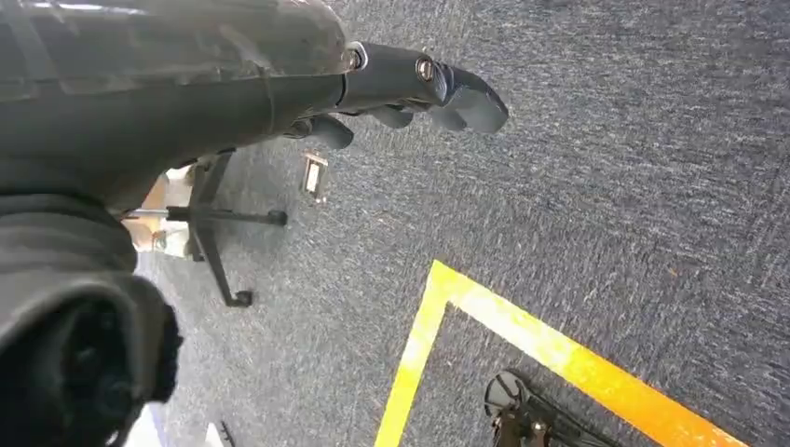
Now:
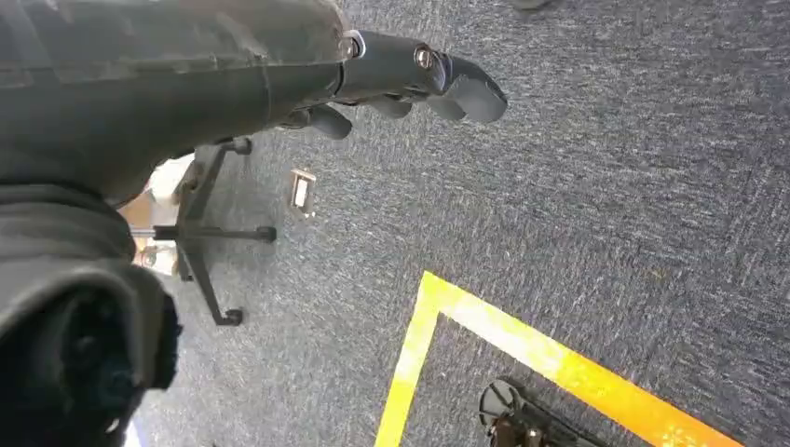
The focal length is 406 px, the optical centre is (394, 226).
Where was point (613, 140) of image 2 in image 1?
[633, 132]
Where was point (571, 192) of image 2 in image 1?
[587, 185]
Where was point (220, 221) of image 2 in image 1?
[232, 204]
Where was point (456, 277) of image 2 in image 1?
[465, 268]
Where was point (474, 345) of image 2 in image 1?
[482, 335]
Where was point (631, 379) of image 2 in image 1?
[640, 377]
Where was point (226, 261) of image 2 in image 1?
[237, 243]
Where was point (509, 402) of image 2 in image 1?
[514, 394]
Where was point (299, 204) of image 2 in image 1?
[311, 189]
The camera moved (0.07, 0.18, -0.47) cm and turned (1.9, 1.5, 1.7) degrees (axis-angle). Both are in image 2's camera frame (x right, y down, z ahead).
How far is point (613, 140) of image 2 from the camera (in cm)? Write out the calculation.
In image 1: (633, 132)
Lens distortion: small
Corrected for the turn = (633, 132) rotated by (-1.9, -1.5, -1.7) degrees = (615, 141)
Shift in x = 615 - 613 = 2 px, too small to triangulate
Depth ~ 51.8 cm
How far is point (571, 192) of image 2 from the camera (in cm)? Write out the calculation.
In image 1: (587, 185)
Lens distortion: small
Corrected for the turn = (587, 185) rotated by (-1.9, -1.5, -1.7) degrees = (572, 194)
Shift in y = 194 - 192 = 2 px, too small to triangulate
Depth ~ 55.2 cm
